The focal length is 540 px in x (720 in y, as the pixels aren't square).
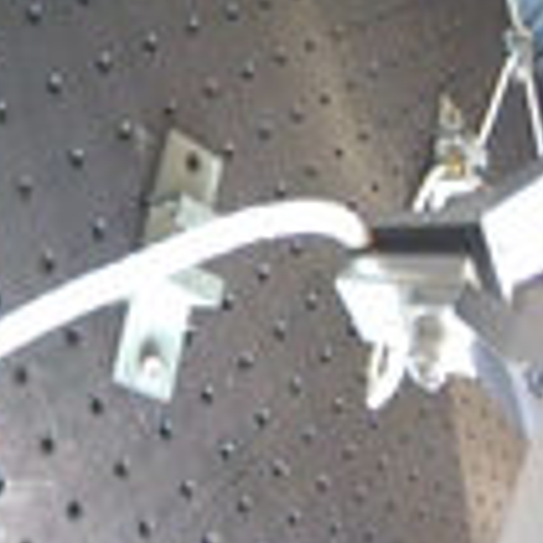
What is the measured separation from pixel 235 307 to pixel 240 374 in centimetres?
2.5

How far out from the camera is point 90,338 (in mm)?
217

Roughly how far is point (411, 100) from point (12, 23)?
0.850ft

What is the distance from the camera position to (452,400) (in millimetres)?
384

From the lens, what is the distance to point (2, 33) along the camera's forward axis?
0.193 metres

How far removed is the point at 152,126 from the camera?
0.237 meters

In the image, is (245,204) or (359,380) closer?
(245,204)

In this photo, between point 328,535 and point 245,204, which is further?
point 328,535

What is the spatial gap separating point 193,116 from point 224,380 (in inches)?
3.77

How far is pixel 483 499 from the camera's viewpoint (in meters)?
0.417

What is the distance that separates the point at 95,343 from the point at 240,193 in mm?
92

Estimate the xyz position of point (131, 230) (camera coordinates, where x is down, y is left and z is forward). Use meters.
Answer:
(-0.014, 0.061, 0.230)

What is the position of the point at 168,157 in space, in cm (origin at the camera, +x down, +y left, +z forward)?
(-3.8, 4.6, 23.9)

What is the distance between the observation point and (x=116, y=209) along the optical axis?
8.86 inches

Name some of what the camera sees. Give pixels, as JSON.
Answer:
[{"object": "cable", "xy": [152, 261]}]

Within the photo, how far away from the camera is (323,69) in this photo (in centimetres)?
30.5

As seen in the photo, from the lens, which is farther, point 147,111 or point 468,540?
point 468,540

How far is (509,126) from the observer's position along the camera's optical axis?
1.490 ft
